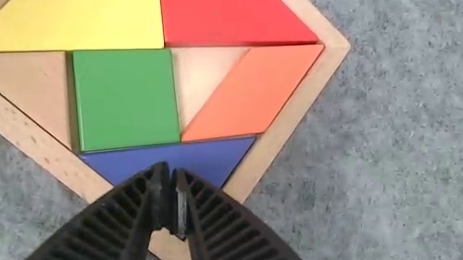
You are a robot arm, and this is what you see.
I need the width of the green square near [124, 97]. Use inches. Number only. 1.4
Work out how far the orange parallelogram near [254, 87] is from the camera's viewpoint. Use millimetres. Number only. 169
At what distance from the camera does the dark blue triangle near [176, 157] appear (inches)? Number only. 6.1
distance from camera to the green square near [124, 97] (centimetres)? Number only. 15.1
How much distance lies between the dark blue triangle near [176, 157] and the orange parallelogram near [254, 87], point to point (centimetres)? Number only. 4.3
